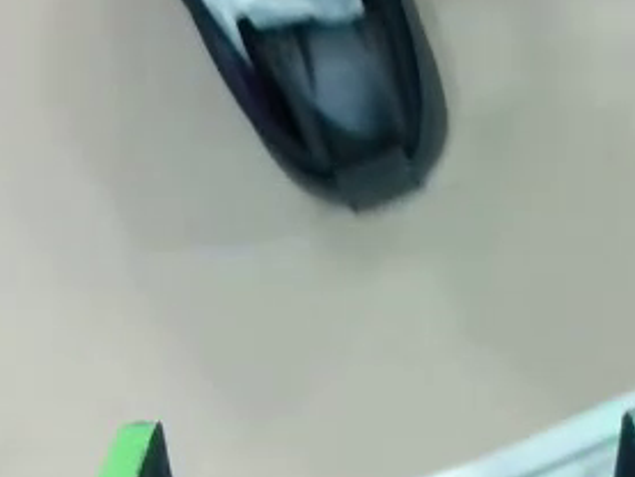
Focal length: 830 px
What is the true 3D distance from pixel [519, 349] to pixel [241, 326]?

Roughly 13.0 cm

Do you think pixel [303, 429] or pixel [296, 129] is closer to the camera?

Pixel [296, 129]

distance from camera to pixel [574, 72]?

Roughly 35.5 cm

